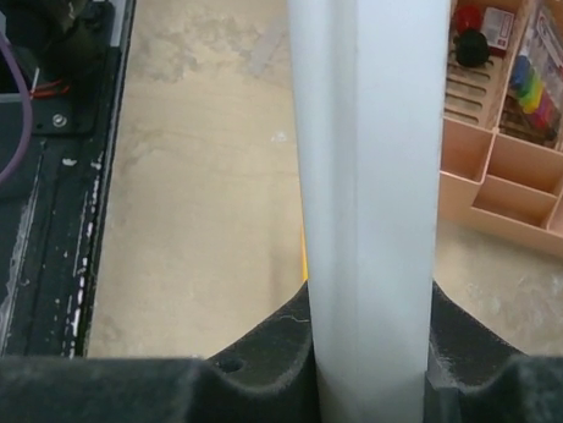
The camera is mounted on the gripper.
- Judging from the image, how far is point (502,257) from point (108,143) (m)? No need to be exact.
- 0.45 metres
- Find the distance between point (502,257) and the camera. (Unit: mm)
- 523 millimetres
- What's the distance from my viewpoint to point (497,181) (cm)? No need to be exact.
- 50 centimetres
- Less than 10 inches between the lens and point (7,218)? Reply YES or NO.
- NO
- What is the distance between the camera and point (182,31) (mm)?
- 695 millimetres
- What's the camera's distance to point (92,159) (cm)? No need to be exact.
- 61 centimetres
